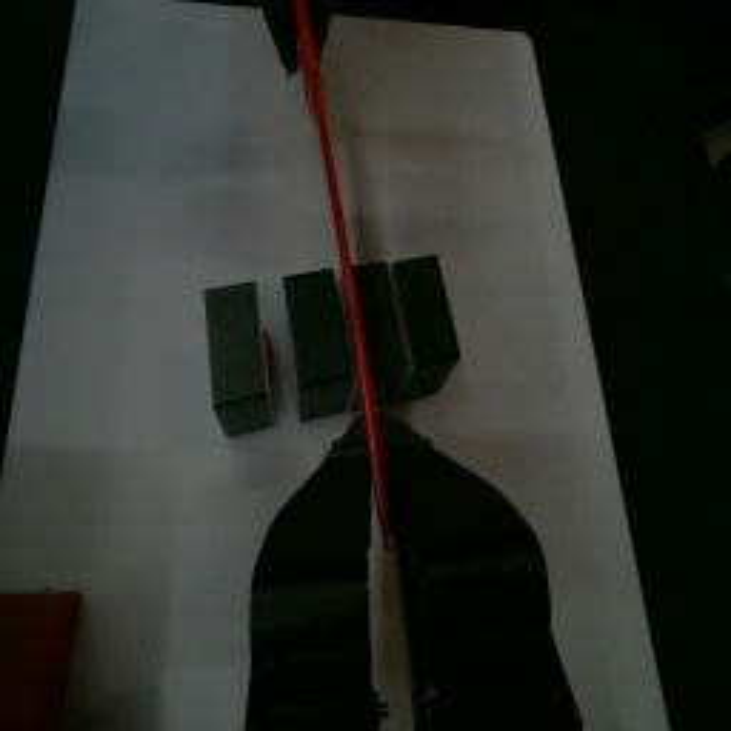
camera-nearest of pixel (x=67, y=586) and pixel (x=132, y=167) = pixel (x=67, y=586)
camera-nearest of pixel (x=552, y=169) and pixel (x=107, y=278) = pixel (x=107, y=278)
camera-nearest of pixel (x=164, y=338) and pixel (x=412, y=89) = pixel (x=164, y=338)
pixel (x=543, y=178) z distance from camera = 8.6 inches
